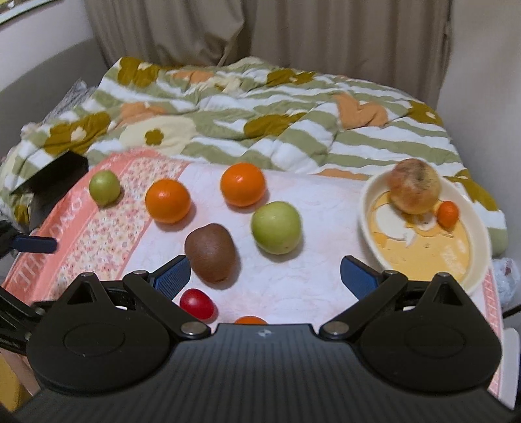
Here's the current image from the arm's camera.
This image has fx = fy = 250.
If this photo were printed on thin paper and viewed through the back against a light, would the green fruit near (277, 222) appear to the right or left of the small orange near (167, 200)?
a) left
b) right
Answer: a)
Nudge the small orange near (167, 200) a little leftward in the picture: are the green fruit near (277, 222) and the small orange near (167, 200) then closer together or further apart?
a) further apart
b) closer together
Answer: a)
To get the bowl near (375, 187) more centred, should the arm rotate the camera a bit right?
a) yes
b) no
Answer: a)
